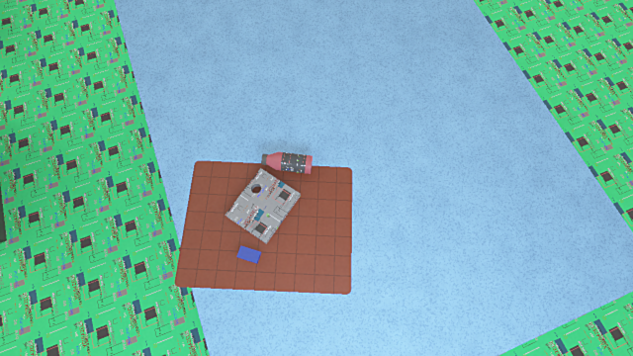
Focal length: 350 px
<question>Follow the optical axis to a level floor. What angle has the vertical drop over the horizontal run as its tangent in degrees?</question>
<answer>71</answer>
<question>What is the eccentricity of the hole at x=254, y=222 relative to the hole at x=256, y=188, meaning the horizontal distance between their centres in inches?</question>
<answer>3.5</answer>
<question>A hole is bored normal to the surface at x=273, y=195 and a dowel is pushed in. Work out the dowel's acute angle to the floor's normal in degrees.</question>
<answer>0</answer>
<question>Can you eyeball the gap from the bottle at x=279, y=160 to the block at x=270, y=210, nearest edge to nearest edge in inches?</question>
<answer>0.4</answer>
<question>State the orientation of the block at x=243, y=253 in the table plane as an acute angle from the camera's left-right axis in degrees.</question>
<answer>17</answer>
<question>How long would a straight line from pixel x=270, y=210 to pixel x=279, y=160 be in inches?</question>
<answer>5.2</answer>
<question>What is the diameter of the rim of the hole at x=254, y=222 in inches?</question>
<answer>1.3</answer>
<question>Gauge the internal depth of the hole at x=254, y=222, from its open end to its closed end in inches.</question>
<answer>0.2</answer>
